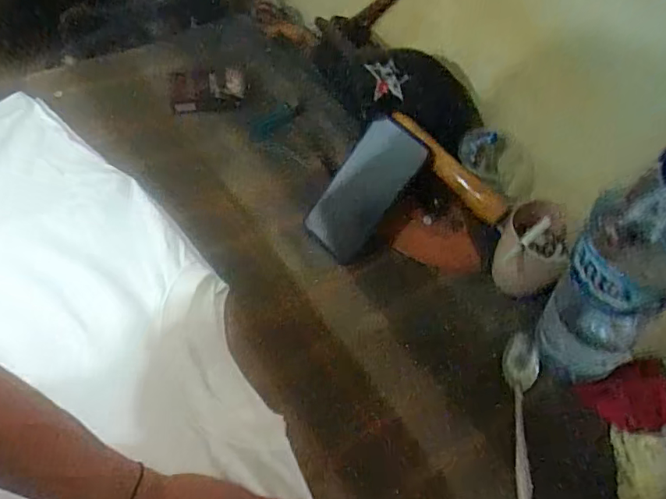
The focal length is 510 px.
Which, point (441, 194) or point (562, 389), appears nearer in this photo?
point (562, 389)

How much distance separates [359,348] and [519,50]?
440mm

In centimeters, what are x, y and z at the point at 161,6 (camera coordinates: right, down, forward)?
(-29.2, -41.3, 87.3)

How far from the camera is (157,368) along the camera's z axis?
1.670 ft

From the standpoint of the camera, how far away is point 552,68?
69.0 cm

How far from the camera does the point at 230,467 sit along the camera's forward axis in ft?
1.56

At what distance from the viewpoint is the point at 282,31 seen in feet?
2.57

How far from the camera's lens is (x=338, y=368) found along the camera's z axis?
0.56 metres

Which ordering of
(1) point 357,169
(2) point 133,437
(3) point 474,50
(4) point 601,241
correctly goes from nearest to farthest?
(4) point 601,241 < (2) point 133,437 < (1) point 357,169 < (3) point 474,50

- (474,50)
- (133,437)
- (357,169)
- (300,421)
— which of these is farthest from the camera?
(474,50)

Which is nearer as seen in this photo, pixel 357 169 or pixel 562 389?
pixel 562 389

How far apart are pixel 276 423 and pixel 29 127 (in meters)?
0.50

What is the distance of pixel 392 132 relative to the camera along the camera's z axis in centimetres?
59.5

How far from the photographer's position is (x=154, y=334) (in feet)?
1.74

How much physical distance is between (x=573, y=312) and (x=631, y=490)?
0.17 meters

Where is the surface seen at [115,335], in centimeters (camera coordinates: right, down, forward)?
(-22.6, 9.0, 53.4)

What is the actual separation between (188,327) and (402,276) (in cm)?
25.0

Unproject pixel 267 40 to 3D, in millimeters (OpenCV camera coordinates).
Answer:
(-104, -334, 822)

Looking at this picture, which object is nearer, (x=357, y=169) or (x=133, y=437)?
(x=133, y=437)

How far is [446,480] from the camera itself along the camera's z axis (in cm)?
49.9

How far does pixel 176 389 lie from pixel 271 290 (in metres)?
0.16

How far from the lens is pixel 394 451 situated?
1.679 ft

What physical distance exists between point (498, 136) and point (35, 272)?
21.12 inches
